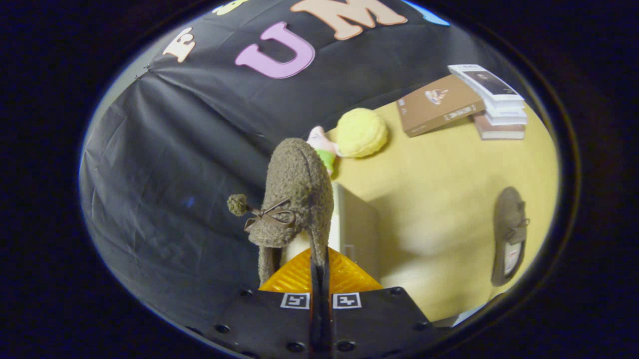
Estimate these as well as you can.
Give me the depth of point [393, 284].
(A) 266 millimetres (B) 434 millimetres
A
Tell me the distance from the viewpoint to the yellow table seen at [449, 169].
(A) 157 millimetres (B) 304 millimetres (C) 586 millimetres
B
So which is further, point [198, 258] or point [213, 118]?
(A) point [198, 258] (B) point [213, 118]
B
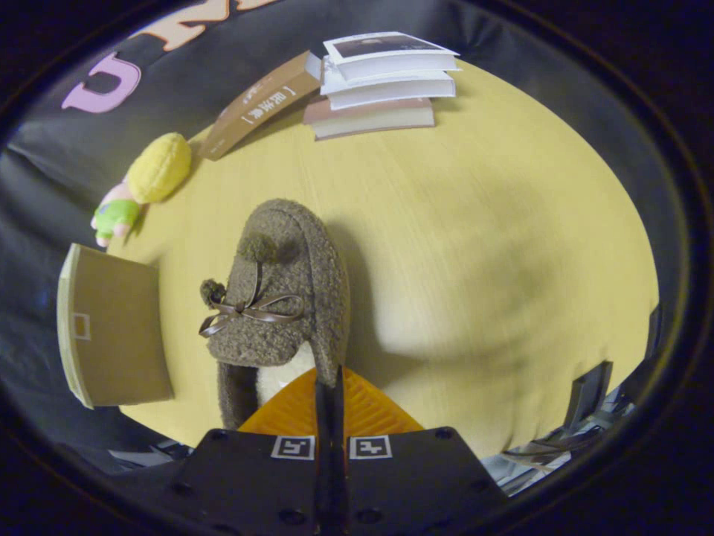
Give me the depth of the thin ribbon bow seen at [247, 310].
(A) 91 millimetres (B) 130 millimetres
B
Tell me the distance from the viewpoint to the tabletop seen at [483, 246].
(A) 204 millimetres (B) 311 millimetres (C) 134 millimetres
A
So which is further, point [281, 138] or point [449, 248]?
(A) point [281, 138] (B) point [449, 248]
A
